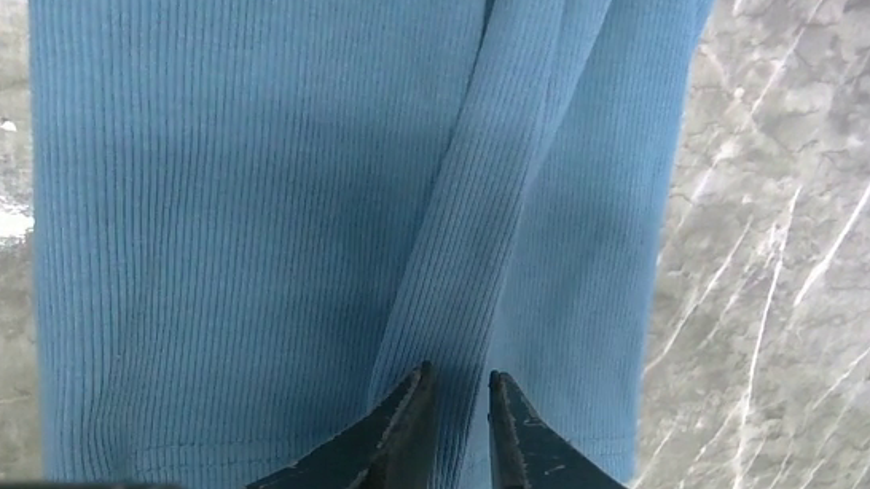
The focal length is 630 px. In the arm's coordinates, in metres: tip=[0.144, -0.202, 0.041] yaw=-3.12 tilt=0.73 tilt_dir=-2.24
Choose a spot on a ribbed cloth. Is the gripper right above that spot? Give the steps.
Ribbed cloth: pixel (344, 153)
Spot straight below the gripper: (433, 359)
Offset right in the picture ≈ -0.017 m
Offset up in the picture ≈ 0.051 m
Picture right, in the arm's axes = (cos(yaw), sin(yaw)) = (cos(-3.12), sin(-3.12)) = (-1.000, -0.022)
Picture up, in the arm's axes = (-sin(yaw), cos(yaw)) = (0.022, -1.000)
Move = offset right × picture right + offset up × picture up = -0.017 × (-1.000, -0.022) + 0.051 × (0.022, -1.000) = (0.018, -0.051) m
Goal = tip + move = (0.144, -0.202) + (0.018, -0.051) = (0.162, -0.253) m
Length of the move = √(0.018² + (-0.051)²) = 0.054 m
Lined up (within 0.02 m)? 0.054 ≥ 0.02, so no
